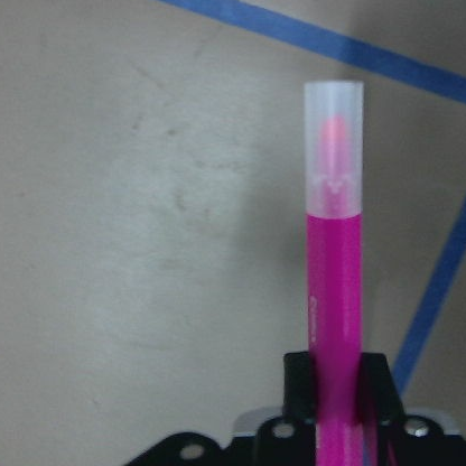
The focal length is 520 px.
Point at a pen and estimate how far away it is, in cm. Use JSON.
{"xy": [332, 102], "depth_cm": 15.2}
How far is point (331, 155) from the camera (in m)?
0.15
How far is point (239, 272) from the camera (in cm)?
23.0
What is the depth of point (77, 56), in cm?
21.2
